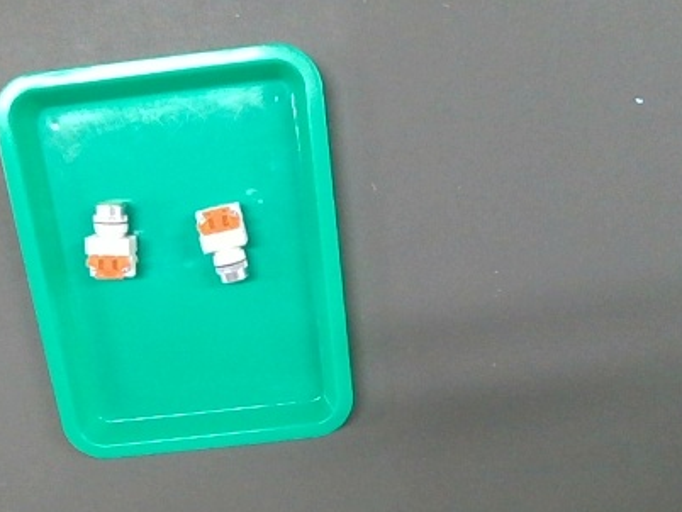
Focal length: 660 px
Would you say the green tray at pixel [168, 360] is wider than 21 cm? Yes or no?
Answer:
Yes.
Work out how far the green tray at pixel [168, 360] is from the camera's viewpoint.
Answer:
24 in.
